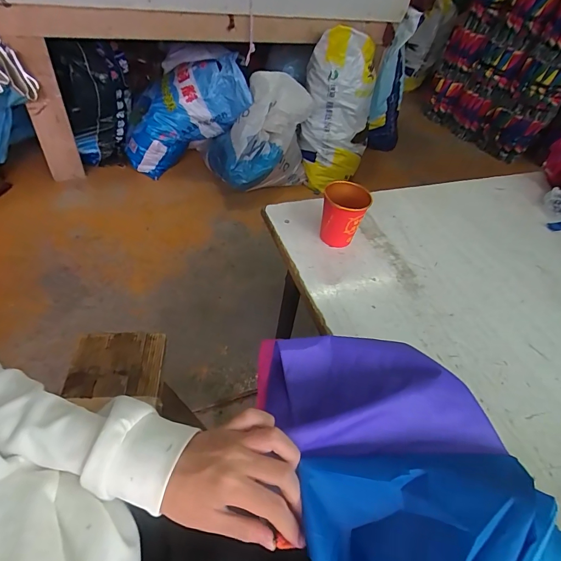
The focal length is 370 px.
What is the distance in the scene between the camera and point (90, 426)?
325mm

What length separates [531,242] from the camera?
26.11 inches

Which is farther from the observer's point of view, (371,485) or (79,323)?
(79,323)

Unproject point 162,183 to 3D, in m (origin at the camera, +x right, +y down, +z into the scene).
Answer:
(-0.606, -0.496, 1.891)

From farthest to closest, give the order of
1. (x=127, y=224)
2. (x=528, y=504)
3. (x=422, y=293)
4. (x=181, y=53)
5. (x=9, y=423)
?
(x=181, y=53) → (x=127, y=224) → (x=422, y=293) → (x=9, y=423) → (x=528, y=504)

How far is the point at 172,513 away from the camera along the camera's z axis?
0.303 meters

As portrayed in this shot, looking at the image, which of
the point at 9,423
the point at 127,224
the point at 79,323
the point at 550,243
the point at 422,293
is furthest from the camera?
the point at 127,224

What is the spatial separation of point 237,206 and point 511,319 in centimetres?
139.2

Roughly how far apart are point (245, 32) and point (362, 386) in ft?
5.496

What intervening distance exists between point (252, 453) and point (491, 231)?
1.936 ft

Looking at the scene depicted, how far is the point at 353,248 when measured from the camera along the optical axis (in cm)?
59.5

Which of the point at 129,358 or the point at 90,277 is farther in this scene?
the point at 90,277

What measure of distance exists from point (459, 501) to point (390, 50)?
2.006m

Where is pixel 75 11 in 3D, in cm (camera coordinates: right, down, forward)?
(-76.3, -100.0, 137.5)

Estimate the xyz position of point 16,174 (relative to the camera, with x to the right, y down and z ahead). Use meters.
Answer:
(-1.243, -0.501, 1.740)

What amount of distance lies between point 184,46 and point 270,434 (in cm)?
209.3

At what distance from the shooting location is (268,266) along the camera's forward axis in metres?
1.549

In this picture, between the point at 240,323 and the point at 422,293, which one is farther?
the point at 240,323

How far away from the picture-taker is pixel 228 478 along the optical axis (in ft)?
0.918

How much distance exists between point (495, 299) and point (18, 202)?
6.235ft

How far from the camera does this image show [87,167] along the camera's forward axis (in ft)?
5.985

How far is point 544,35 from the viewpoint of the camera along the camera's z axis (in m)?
1.867

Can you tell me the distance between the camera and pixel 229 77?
5.264ft
